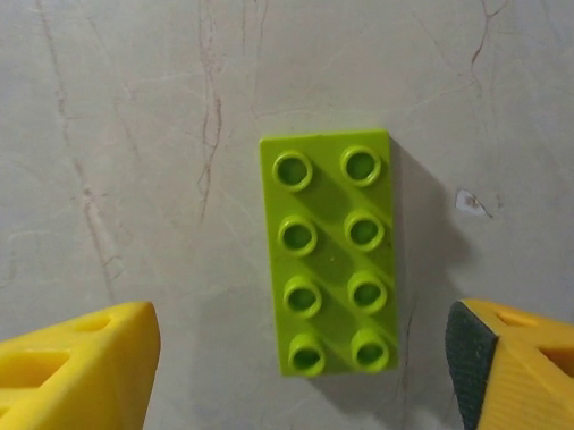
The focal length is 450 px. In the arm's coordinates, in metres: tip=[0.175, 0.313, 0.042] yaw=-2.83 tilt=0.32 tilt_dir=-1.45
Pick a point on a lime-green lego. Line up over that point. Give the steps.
Lime-green lego: at (331, 253)
Where the gripper would land: (300, 294)
Gap right in the picture ≈ 0.007 m
Gap up in the picture ≈ 0.009 m
Picture right, in the arm's axes = (cos(yaw), sin(yaw)) = (cos(-2.83), sin(-2.83)) = (-0.952, -0.307)
Picture up, in the arm's axes = (-sin(yaw), cos(yaw)) = (0.307, -0.952)
Move = gap right · picture right + gap up · picture up = 0.007 · (-0.952, -0.307) + 0.009 · (0.307, -0.952) = (-0.004, -0.011) m
Goal = tip + move = (0.175, 0.313) + (-0.004, -0.011) = (0.171, 0.302) m
Distance to move = √((-0.004)² + (-0.011)²) = 0.012 m
Lined up before moving (within 0.02 m)? 0.012 < 0.02, so yes
